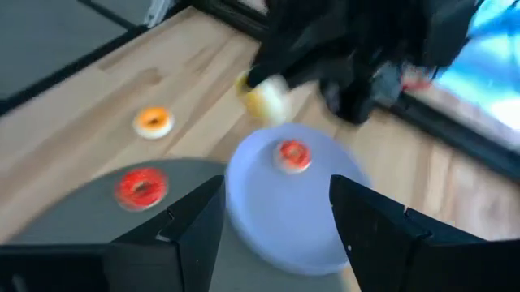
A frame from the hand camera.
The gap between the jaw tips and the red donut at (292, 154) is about 25.8 cm.
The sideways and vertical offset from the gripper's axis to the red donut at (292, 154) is 3.5 cm right and 8.4 cm down.
